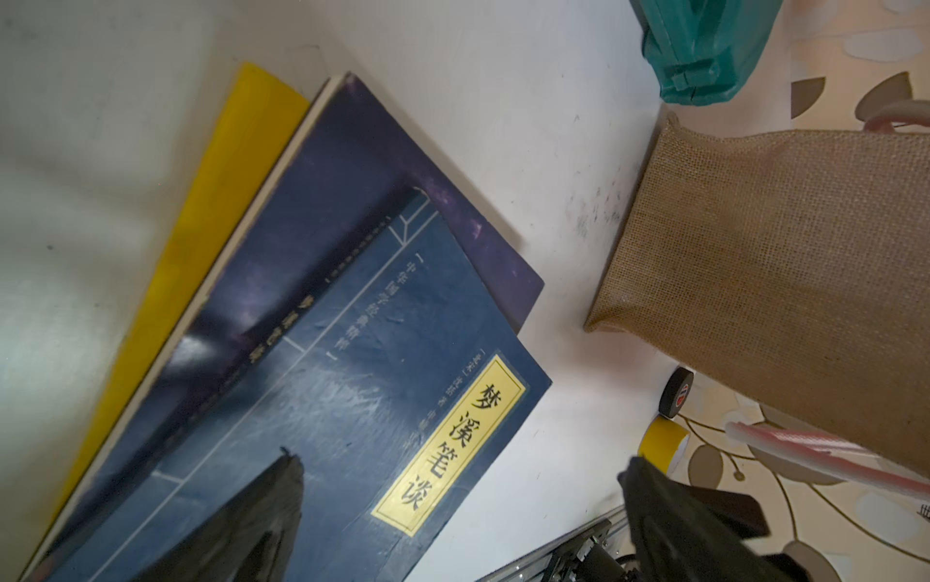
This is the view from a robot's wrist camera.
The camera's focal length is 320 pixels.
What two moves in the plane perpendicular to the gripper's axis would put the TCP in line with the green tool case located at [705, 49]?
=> right: 154 millimeters / up: 123 millimeters
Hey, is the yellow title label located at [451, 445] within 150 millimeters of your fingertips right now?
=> yes
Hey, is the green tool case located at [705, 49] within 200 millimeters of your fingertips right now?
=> no
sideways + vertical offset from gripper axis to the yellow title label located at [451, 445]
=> left: 6 millimeters / down: 52 millimeters
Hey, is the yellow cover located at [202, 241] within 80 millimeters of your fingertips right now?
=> no
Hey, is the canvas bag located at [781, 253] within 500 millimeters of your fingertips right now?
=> yes
